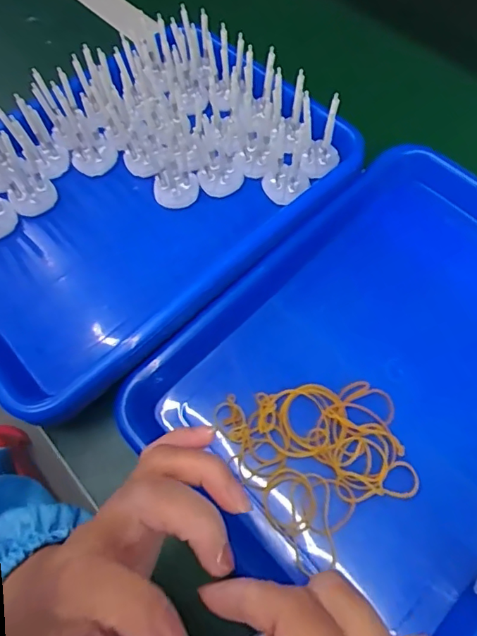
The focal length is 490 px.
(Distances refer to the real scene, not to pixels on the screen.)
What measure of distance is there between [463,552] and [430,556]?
0.065 ft

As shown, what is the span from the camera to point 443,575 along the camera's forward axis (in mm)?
311

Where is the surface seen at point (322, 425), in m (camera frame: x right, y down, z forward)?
(0.056, 0.069, 0.337)

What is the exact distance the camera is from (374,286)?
15.62 inches

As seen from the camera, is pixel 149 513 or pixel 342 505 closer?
pixel 149 513

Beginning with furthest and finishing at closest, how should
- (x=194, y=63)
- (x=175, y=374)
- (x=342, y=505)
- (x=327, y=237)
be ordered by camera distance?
1. (x=194, y=63)
2. (x=327, y=237)
3. (x=175, y=374)
4. (x=342, y=505)

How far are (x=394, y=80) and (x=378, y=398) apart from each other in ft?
4.38

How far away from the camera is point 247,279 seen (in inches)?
14.38

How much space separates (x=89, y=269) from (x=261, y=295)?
0.14 m

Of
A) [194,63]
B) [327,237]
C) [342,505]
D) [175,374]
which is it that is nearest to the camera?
[342,505]

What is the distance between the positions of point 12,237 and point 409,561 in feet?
1.20

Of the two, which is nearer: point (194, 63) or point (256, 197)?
point (256, 197)

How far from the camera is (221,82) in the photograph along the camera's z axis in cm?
43.6

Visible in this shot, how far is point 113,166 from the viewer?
41.6 cm

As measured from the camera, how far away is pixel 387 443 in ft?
1.09

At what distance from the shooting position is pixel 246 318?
37.3cm

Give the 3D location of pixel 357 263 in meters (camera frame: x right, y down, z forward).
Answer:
(0.097, -0.046, 0.396)

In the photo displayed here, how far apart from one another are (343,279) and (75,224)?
0.23 m

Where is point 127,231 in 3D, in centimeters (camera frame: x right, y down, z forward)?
(-9.0, -7.2, 40.0)

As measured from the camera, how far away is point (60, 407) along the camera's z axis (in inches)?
12.74

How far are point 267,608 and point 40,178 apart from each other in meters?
0.34

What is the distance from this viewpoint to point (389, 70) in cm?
154.2
